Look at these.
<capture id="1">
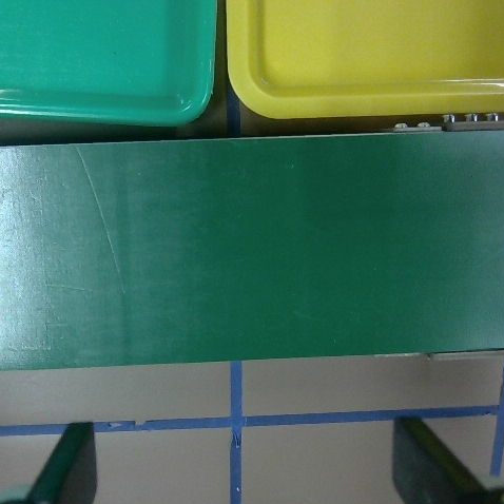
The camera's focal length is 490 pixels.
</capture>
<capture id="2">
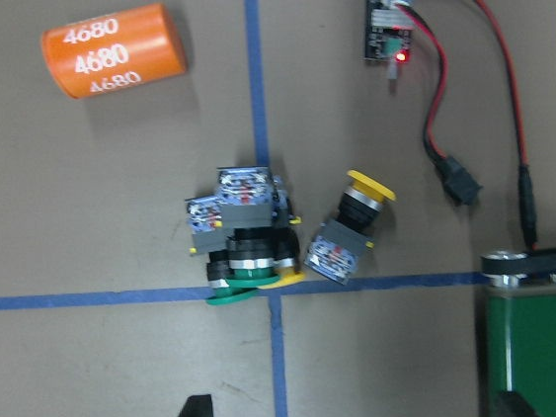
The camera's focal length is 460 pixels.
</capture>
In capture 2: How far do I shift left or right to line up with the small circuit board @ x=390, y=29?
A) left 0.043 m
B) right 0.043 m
B
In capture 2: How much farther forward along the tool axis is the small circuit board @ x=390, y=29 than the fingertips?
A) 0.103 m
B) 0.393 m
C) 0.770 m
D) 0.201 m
D
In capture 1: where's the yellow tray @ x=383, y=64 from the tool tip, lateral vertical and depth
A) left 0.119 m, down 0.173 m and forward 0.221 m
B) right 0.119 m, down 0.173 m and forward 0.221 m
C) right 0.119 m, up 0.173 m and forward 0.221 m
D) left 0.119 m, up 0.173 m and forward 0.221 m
C
